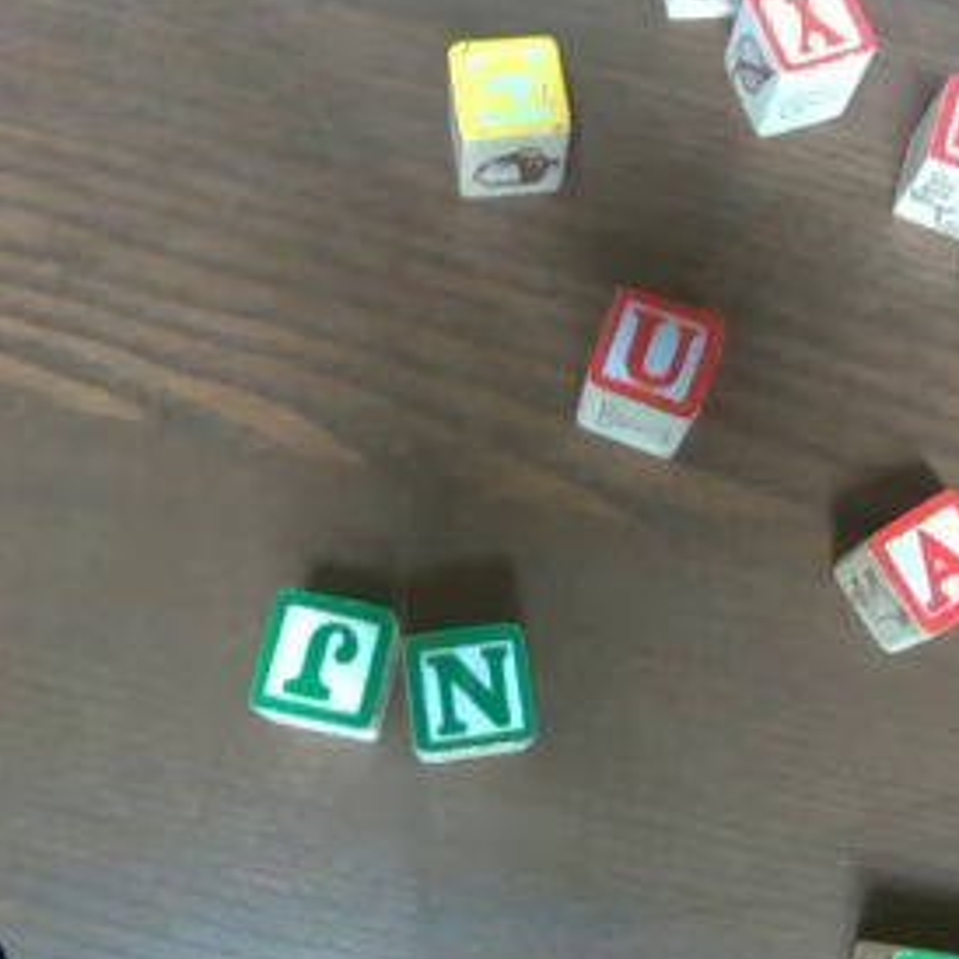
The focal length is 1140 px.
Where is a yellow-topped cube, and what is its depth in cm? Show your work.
Pixel: (505, 96)
Opposite edges: (453, 119), (568, 119)
Size in the image = 568 − 453 = 115 px
Actual size ≈ 3.1 cm
Distance = focal length × actual size / size in the image = 1140 × 3.1 / 115 = 30.7 cm
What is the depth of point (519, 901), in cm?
29.5
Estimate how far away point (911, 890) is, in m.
0.304
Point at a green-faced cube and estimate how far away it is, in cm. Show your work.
Pixel: (327, 642)
Opposite edges: (312, 730), (338, 599)
Size in the image = √((338 − 312)² + (730 − 599)²) = 134 px
Actual size ≈ 3.2 cm
Distance = focal length × actual size / size in the image = 1140 × 3.2 / 134 = 27.2 cm
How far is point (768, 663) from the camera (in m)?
0.313
